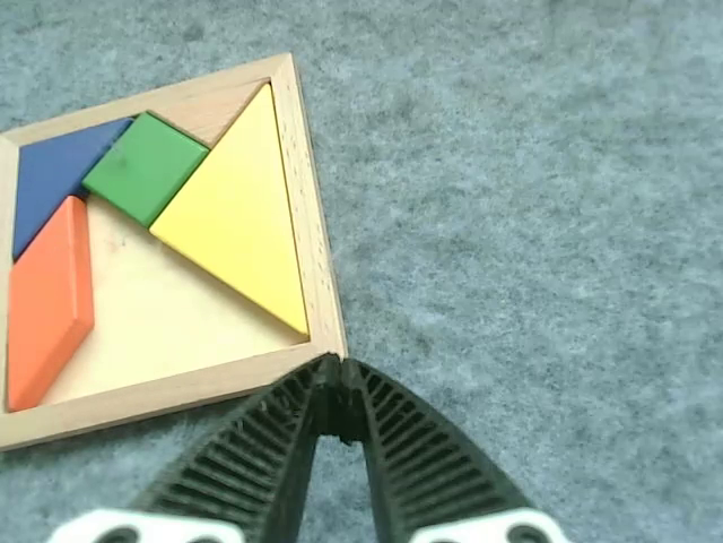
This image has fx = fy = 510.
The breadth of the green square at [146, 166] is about 3.4 cm.
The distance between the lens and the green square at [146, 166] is 18.0 cm.
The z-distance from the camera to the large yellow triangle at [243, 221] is 16.7 cm.
